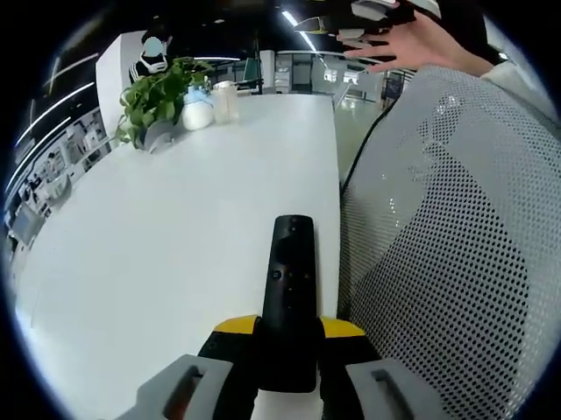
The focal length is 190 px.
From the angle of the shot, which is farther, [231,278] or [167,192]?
[167,192]

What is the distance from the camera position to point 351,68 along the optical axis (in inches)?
138.52

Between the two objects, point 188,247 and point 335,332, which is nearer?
point 335,332

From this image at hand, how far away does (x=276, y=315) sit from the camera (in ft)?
0.344

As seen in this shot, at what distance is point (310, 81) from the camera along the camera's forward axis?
4243mm

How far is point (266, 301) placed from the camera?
115mm

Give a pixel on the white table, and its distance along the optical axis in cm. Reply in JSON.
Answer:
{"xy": [175, 227], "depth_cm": 19.6}

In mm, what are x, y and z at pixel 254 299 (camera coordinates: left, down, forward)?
(28, 63, 140)

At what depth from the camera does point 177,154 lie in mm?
359

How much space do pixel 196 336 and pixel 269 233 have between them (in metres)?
0.123

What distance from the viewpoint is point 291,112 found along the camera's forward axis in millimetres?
579

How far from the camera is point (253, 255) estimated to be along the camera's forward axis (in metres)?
0.171

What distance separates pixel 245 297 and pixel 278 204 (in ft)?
0.387

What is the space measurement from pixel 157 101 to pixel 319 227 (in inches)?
23.46

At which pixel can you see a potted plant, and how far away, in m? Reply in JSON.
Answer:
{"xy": [158, 95], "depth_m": 0.351}

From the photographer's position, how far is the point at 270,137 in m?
0.383

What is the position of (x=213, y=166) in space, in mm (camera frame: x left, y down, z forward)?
(133, -98, 298)

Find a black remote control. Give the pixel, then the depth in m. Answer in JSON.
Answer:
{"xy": [290, 289], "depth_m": 0.114}

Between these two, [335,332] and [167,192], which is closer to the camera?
[335,332]

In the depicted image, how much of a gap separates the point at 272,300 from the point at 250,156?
27.5cm
